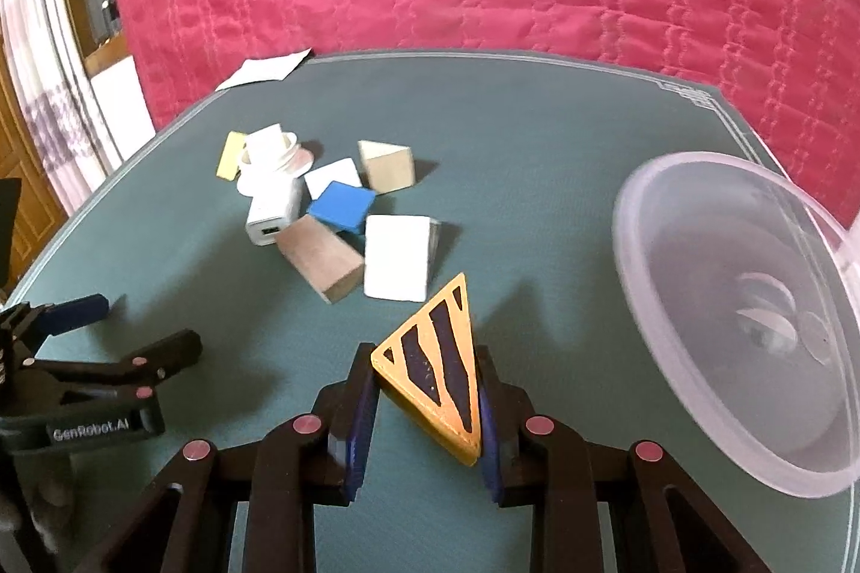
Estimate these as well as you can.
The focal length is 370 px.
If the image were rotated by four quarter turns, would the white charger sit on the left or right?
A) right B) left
B)
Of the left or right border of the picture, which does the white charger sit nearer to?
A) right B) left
B)
